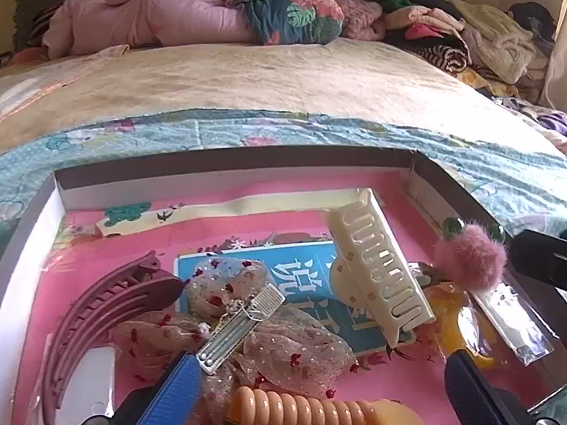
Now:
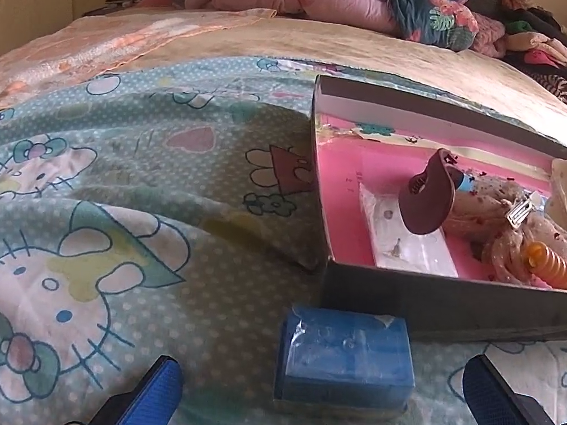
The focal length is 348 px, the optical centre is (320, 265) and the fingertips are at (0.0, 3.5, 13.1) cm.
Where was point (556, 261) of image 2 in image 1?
[272, 413]
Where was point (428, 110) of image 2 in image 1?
[192, 166]
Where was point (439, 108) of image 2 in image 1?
[205, 160]
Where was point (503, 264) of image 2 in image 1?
out of view
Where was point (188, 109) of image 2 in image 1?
out of view
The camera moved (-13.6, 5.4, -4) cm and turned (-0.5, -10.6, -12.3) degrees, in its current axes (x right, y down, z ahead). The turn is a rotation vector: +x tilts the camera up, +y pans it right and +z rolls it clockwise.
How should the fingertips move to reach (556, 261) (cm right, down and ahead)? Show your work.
In image 1: (272, 413)
Lens distortion: too large to triangulate
Depth by eye ≈ 15.9 cm
Right of the camera ≈ 13.0 cm
Down from the camera ≈ -0.2 cm
Offset = (right, down, depth) − fingertips = (13.0, -0.2, 15.9) − (0.0, 3.5, 13.1) = (13.0, -3.7, 2.8) cm
Between the fingers? no
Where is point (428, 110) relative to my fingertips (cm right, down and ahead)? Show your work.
In image 1: (192, 166)
Lens distortion: too large to triangulate
Depth by eye ≈ 28.7 cm
Right of the camera ≈ 10.0 cm
Down from the camera ≈ -14.3 cm
Offset = (right, down, depth) − fingertips = (10.0, -14.3, 28.7) − (0.0, 3.5, 13.1) = (10.0, -17.8, 15.6) cm
Between the fingers? no
